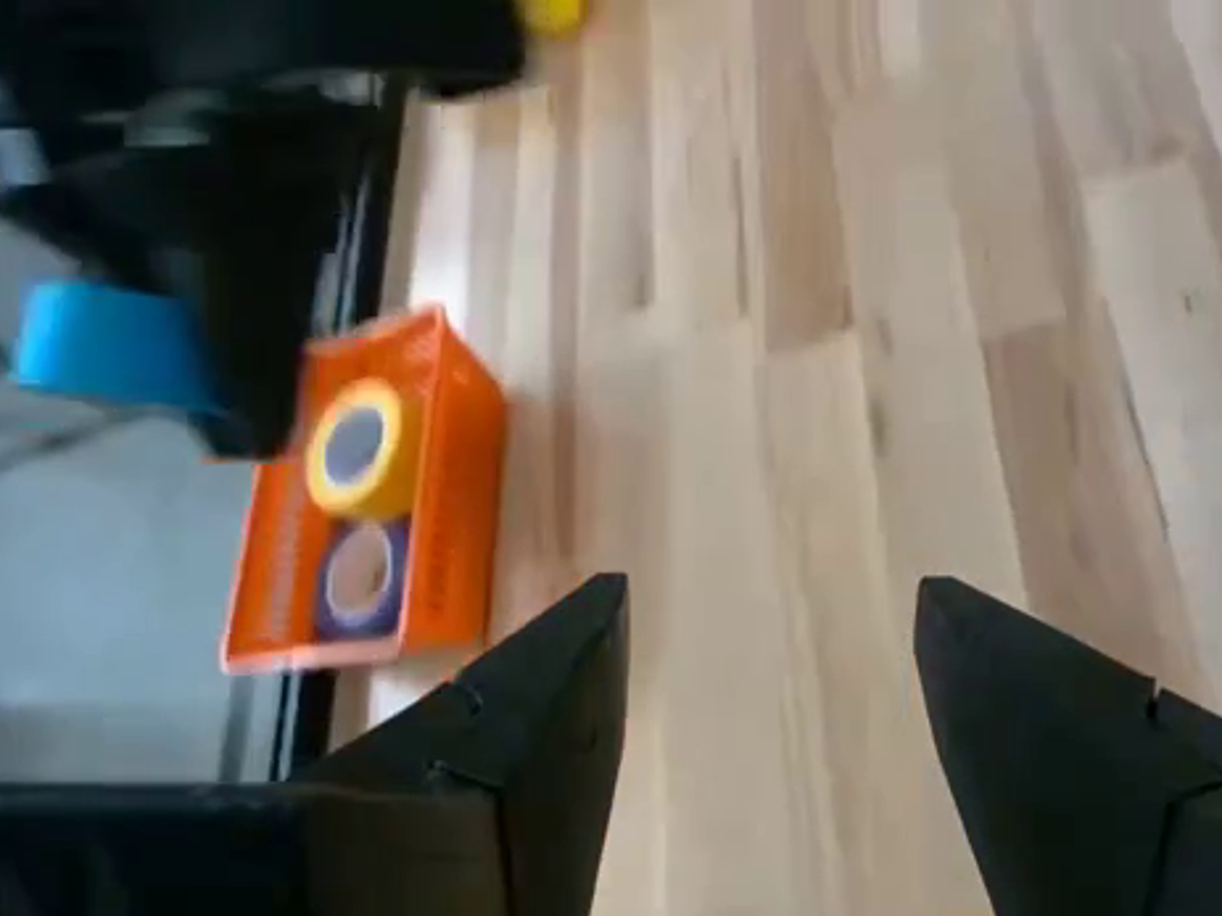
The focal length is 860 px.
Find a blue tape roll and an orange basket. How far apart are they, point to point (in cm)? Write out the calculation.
Blue tape roll: at (109, 344), depth ~ 19.0 cm
Orange basket: at (410, 352), depth ~ 38.7 cm
Difference across the image ~ 2.8 cm
Depth difference = 38.7 - 19.0 = 19.7 cm
Distance = sqrt(difference across the image**2 + depth difference**2) = sqrt(2.8**2 + 19.7**2) = 19.9 cm
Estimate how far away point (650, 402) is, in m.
0.374
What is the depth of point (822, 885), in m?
0.274
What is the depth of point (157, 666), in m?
1.940
